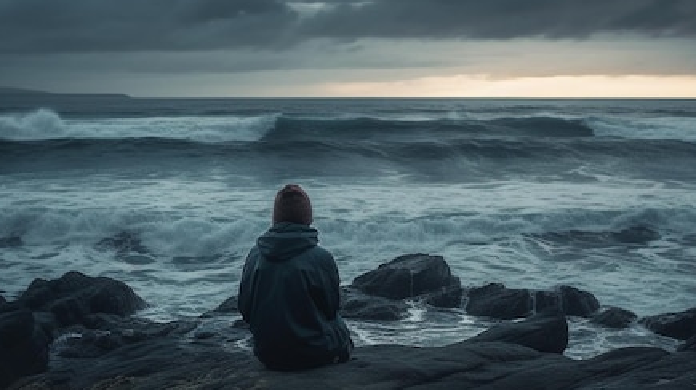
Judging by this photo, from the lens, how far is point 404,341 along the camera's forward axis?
1102 cm

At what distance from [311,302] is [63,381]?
439cm

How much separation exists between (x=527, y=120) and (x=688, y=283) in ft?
133

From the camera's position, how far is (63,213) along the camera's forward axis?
2064 cm

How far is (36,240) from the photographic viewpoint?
19.1 metres

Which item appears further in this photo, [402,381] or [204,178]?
[204,178]

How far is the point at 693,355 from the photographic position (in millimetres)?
5945

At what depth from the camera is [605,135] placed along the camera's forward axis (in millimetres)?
47944

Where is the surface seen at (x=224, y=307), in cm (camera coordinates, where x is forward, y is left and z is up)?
(1284, 218, -200)

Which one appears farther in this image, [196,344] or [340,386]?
[196,344]

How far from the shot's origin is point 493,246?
713 inches

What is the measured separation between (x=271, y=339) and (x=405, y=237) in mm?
14042

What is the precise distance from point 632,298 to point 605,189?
1483 cm

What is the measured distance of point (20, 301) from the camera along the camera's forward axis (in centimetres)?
1270

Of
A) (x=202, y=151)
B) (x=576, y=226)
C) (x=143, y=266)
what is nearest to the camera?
(x=143, y=266)

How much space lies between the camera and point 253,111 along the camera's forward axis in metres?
76.0

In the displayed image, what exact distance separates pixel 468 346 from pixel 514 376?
0.74 m

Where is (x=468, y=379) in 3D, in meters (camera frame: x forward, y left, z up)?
(5.28, -0.88, -1.35)

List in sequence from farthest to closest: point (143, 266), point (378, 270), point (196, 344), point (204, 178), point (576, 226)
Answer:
1. point (204, 178)
2. point (576, 226)
3. point (143, 266)
4. point (378, 270)
5. point (196, 344)

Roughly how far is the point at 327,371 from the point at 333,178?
26084 millimetres

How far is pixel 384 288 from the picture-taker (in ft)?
44.7

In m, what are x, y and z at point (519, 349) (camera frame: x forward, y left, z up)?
(6.19, -1.48, -1.33)
